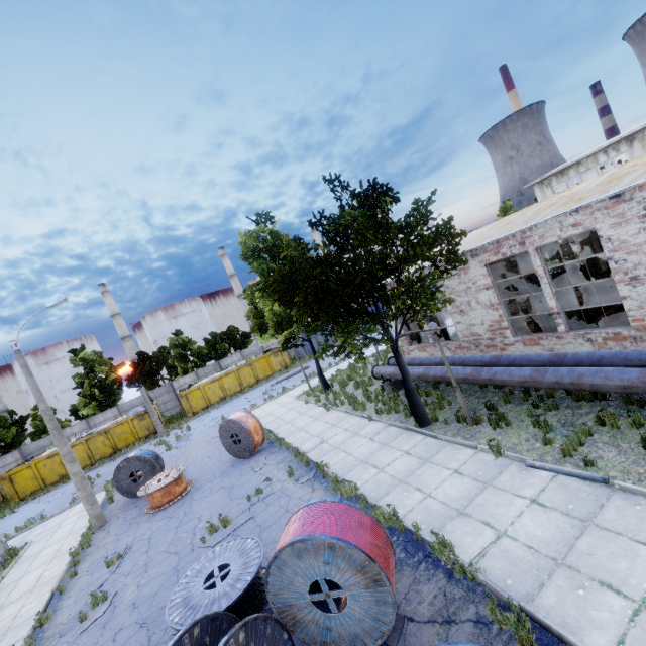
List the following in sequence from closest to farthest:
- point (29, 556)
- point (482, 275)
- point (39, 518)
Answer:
point (482, 275)
point (29, 556)
point (39, 518)

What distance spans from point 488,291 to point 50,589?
61.0 ft

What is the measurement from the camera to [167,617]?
247 inches

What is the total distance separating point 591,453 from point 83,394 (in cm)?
4415

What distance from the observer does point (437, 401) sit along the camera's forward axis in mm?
12758

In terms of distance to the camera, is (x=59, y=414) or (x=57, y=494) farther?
(x=59, y=414)

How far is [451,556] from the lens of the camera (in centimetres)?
592

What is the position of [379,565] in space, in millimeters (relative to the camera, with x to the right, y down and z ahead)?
(837, 3629, 4828)

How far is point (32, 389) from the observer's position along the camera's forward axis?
13914 millimetres

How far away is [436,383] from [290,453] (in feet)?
22.7

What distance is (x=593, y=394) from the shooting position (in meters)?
8.80

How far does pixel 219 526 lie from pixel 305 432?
5.80 metres

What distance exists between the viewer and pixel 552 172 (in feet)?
92.3

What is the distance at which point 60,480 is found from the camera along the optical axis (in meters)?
27.0

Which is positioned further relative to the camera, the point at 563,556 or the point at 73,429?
the point at 73,429

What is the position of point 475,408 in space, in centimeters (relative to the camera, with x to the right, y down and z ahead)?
(522, 291, 1102)

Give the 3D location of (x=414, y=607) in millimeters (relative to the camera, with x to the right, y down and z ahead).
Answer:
(1542, 4797, 5453)

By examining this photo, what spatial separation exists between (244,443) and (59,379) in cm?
6056

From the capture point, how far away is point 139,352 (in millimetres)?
40688

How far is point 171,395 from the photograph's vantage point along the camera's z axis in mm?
37688

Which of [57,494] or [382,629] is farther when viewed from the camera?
[57,494]

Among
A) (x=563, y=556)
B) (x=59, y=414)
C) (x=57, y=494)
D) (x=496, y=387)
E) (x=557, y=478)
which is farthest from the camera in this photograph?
(x=59, y=414)

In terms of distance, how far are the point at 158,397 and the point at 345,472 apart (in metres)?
33.3
